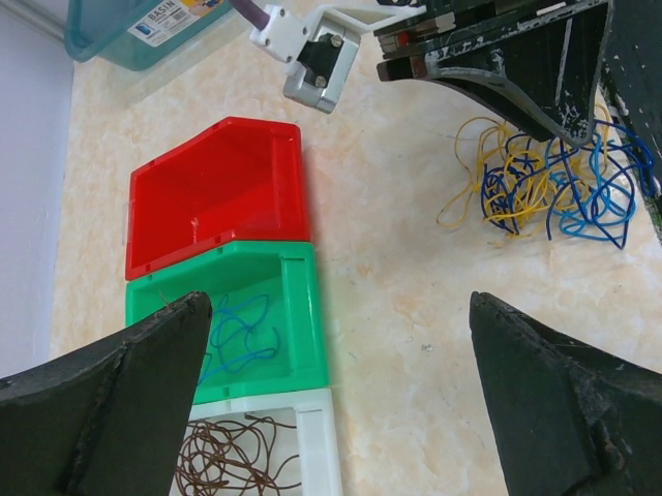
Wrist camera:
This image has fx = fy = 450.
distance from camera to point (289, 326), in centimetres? 35.6 centimetres.
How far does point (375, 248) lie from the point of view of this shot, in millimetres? 383 millimetres.
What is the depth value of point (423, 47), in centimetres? 20.5 centimetres.
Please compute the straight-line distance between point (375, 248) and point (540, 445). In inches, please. 11.4 inches.
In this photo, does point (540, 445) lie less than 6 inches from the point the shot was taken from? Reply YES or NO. YES.
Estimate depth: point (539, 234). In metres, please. 0.316 metres.
